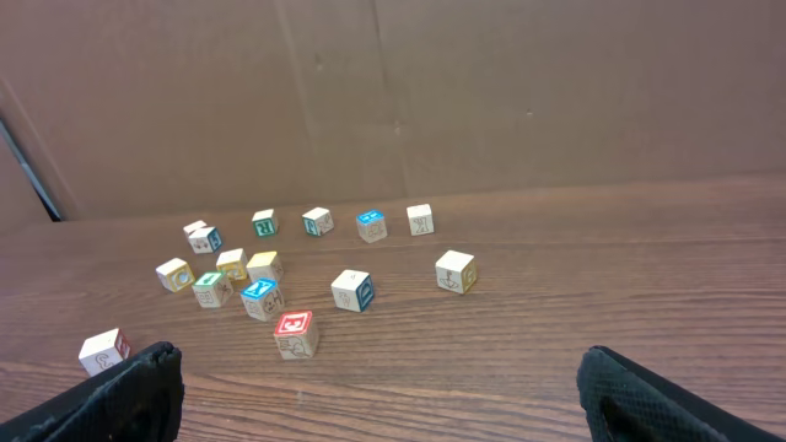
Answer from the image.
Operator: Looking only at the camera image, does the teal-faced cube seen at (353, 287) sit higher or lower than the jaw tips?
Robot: higher
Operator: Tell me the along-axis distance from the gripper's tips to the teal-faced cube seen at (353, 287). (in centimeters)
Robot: 26.0 centimeters
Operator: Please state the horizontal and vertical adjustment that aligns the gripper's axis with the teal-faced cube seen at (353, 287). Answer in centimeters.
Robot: 3.8 centimeters to the left and 15.5 centimeters down
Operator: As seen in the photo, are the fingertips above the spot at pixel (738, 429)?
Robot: yes
